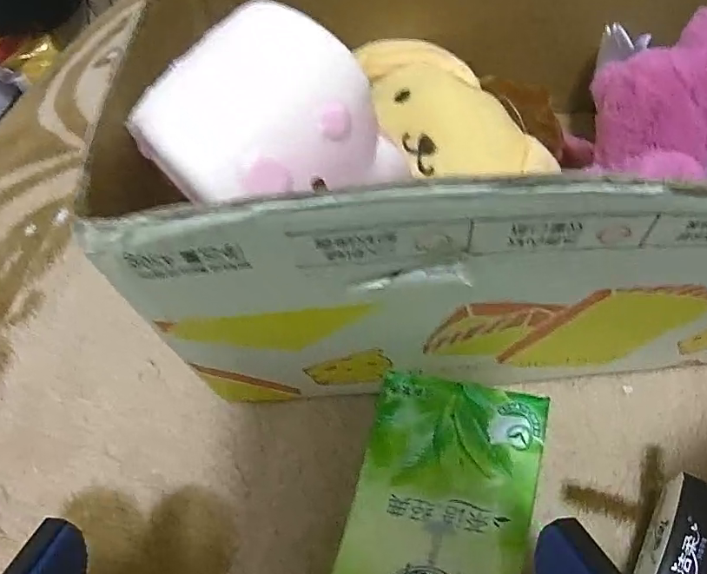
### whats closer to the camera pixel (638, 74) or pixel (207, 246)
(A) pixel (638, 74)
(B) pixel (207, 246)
B

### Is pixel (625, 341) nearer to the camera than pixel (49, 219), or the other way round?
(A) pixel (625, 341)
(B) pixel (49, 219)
A

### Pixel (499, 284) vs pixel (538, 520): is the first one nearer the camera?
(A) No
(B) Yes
B

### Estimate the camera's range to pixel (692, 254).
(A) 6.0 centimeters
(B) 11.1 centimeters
B

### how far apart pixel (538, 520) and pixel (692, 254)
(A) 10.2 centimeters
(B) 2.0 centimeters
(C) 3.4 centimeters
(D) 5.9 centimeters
A

